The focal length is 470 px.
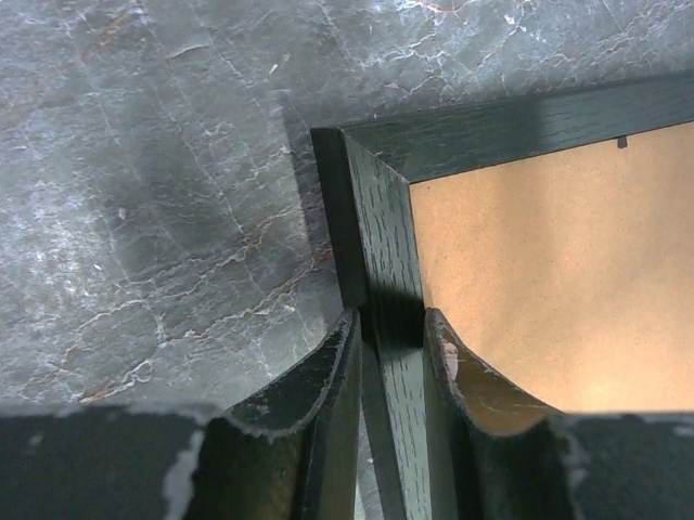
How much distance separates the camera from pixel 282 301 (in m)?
0.153

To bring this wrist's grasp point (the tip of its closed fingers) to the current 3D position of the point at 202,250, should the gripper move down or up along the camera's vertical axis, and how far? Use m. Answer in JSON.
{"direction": "up", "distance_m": 0.022}

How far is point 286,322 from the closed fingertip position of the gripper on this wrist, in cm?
3.5

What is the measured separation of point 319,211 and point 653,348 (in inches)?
6.77

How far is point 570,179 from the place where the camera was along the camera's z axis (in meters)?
0.166

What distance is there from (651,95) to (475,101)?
7.4 centimetres

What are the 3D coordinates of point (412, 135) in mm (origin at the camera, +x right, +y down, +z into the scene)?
(20, -37, 139)

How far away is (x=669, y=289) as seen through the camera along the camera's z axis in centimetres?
20.2

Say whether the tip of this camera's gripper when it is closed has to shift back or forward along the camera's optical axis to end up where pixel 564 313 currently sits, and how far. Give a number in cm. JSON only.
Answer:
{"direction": "forward", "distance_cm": 3.1}

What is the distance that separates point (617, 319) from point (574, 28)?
0.396ft

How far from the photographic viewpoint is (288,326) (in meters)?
0.156

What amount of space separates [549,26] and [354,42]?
7.9cm

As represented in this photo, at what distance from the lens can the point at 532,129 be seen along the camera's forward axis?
153 mm

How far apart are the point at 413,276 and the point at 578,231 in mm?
76

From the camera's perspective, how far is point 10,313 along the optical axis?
12.8 cm

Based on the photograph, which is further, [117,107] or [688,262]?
[688,262]

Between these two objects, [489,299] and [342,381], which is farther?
[489,299]

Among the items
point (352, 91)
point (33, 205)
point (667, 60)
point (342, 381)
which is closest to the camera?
point (342, 381)

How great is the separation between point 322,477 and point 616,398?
0.182 meters

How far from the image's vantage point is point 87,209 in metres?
0.128

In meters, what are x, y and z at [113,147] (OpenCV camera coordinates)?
(-0.059, -0.029, 0.127)

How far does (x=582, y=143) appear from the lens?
16.2 cm

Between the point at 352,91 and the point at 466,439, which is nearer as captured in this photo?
the point at 466,439

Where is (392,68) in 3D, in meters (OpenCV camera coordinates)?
(0.015, -0.061, 0.148)

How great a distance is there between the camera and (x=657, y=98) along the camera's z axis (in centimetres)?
17.1

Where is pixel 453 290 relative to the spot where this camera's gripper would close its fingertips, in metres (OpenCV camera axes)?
(0.022, -0.008, 0.009)

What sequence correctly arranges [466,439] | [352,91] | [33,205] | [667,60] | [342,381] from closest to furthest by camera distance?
[466,439]
[342,381]
[33,205]
[352,91]
[667,60]
